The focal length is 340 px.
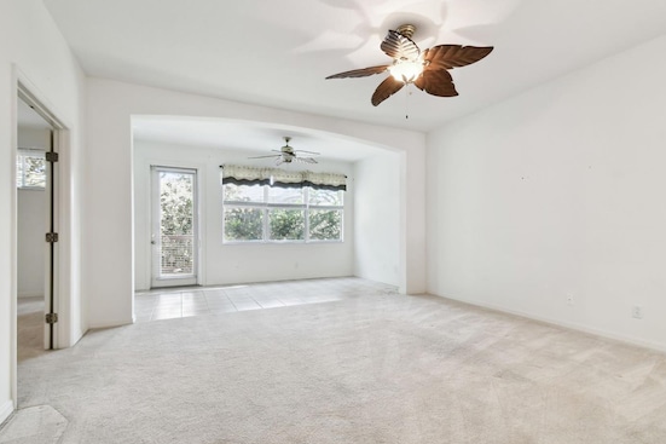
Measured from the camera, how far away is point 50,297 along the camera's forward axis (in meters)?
3.28

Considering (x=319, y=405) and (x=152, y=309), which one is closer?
(x=319, y=405)

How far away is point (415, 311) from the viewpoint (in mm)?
4366

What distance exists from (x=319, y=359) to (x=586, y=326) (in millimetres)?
2764

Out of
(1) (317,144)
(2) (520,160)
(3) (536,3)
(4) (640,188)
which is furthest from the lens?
(1) (317,144)

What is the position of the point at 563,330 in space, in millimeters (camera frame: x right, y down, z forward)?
(2417, 1140, 3402)

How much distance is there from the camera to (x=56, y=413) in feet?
6.83

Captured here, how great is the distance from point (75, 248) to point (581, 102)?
529 cm

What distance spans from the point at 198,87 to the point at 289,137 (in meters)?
1.96

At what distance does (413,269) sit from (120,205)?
4187mm

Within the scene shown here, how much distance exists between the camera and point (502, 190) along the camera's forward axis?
4.33m

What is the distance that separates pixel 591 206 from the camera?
332cm

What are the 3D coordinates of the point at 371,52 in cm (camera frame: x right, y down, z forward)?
(37, -158, 321)

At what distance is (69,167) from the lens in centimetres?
335

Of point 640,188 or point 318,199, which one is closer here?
point 640,188

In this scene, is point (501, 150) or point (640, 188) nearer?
point (640, 188)

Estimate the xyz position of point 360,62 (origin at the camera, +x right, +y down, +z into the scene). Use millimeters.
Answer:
(282, -1572, 3395)

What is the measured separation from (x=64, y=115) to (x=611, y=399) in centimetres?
471

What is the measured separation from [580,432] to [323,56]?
11.3ft

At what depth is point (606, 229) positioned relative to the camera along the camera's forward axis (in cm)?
319

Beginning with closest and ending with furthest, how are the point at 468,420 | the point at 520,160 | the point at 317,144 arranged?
the point at 468,420 < the point at 520,160 < the point at 317,144

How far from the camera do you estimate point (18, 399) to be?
2.26 metres

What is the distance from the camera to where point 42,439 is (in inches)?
71.4
